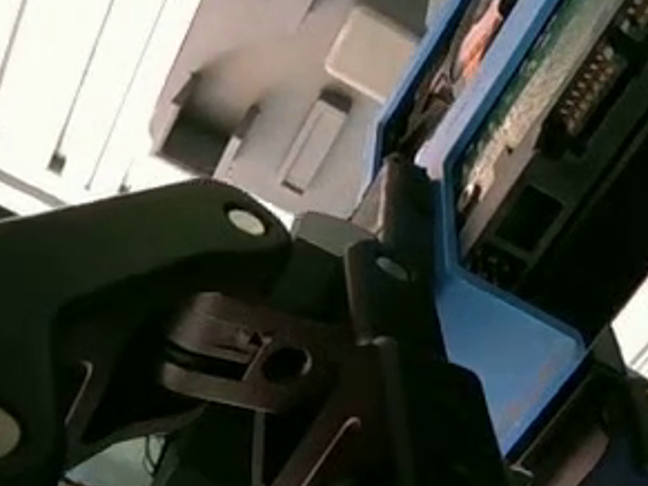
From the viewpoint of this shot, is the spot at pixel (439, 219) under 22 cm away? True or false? True.
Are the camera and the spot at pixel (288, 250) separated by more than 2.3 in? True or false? True.
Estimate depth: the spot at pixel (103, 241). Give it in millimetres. 100 mm.
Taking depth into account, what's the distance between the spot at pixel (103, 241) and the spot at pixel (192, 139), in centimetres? 37.9 cm.
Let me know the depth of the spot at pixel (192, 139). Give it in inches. 18.6 in.
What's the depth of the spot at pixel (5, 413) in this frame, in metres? 0.075 m.
